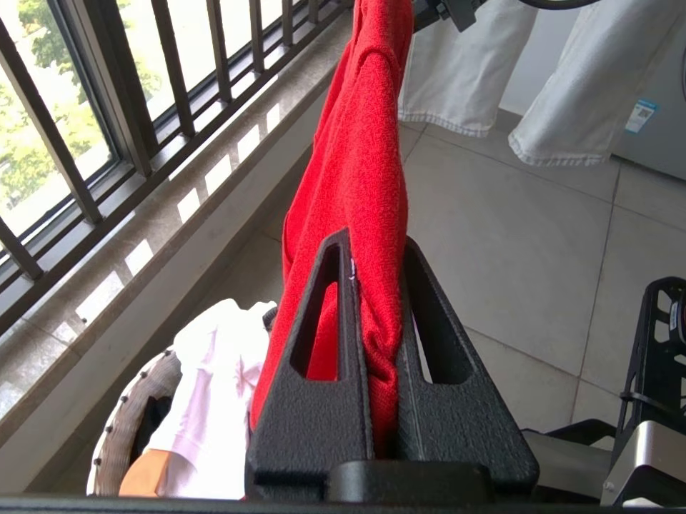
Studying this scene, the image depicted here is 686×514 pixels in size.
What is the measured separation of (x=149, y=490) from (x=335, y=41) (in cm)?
117.2

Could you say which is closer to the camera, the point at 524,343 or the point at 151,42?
the point at 151,42

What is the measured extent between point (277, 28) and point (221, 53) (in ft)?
0.94

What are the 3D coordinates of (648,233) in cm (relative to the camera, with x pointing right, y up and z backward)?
(86.7, 6.8, -134.7)

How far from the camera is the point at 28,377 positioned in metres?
0.67

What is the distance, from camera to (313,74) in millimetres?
1196

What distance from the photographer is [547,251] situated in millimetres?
1277

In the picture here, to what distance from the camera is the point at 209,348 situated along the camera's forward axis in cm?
64.3

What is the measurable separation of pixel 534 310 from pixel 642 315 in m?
0.55

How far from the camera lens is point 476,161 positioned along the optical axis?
57.84 inches

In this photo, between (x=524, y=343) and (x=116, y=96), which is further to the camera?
(x=524, y=343)

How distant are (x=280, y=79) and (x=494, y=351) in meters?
0.84

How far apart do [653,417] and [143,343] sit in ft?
2.63

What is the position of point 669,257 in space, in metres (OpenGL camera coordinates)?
(0.894, -0.001, -1.299)

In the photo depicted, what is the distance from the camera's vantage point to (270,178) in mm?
1127

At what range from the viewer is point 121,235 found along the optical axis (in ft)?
2.77

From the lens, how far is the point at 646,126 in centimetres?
139.9

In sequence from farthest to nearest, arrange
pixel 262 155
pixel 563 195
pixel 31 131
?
pixel 563 195, pixel 262 155, pixel 31 131

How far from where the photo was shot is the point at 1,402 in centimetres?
64.7

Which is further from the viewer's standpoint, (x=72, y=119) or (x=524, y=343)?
(x=524, y=343)

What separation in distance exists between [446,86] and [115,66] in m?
0.54

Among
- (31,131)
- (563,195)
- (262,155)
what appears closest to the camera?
(31,131)

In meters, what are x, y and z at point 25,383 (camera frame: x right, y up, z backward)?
(-0.472, -0.187, -0.667)
